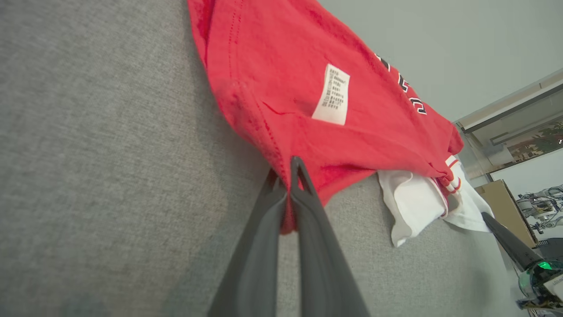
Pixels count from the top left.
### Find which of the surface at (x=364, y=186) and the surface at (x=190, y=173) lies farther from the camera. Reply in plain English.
It's the surface at (x=364, y=186).

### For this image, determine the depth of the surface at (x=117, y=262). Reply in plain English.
Approximately 7.4 cm.

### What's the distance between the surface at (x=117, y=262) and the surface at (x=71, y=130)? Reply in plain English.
Straight line: 5.2 cm.

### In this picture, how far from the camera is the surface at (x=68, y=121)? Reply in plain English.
7.9 cm.

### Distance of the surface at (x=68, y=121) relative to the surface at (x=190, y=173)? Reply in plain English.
Straight line: 4.9 cm.

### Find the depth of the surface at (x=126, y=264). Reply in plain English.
It's about 7.6 cm away.

